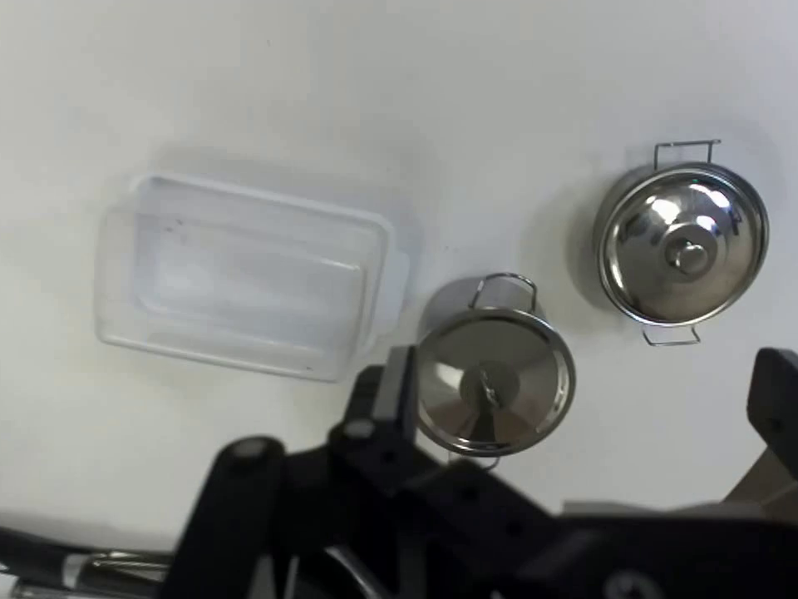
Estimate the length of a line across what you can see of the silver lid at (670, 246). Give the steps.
Physical span ≈ 10.0 cm
Endpoints: (612, 302), (743, 179)
Span in pixels = √((743 - 612)² + (302 - 179)²) = 180 px
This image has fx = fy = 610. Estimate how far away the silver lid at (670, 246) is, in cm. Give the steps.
Distance from the camera = focal length · physical span / span in pixels = 610 · 10.0 / 180 = 33.9 cm
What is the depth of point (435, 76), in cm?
36.3
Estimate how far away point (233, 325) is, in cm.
41.2
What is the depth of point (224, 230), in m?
0.391
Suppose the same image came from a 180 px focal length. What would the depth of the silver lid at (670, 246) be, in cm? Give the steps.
Distance from the camera = focal length · physical span / span in pixels = 180 · 10.0 / 180 = 10.0 cm
